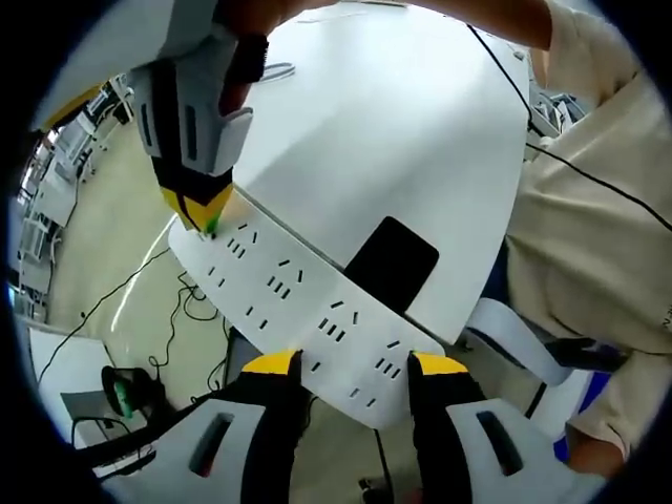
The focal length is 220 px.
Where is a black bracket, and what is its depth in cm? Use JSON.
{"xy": [392, 261], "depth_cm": 15.2}
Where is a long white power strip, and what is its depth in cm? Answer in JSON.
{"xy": [294, 303], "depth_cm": 12.9}
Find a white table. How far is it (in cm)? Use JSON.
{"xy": [368, 127], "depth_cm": 19.0}
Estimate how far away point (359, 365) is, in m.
0.120
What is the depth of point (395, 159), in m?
0.179
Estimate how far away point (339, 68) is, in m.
0.229
